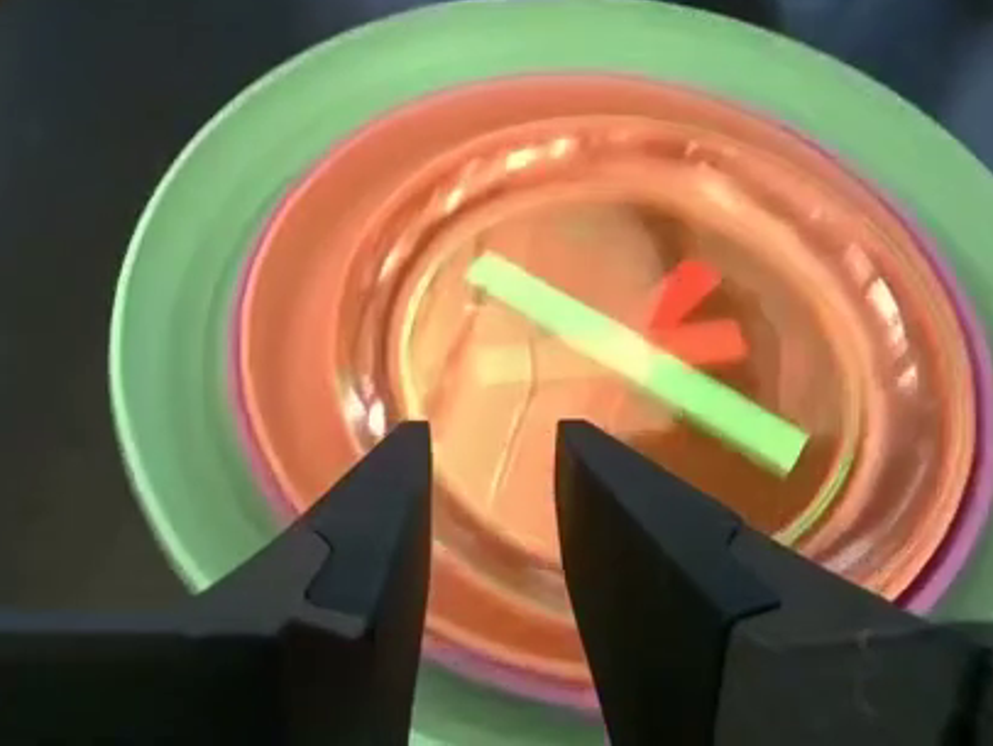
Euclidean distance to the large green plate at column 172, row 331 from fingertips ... 0.122 meters
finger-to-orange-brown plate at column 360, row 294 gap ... 0.109 meters
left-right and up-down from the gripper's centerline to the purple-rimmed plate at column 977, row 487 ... 0.111 meters to the right and 0.038 meters down
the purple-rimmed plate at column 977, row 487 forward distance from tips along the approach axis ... 0.050 meters
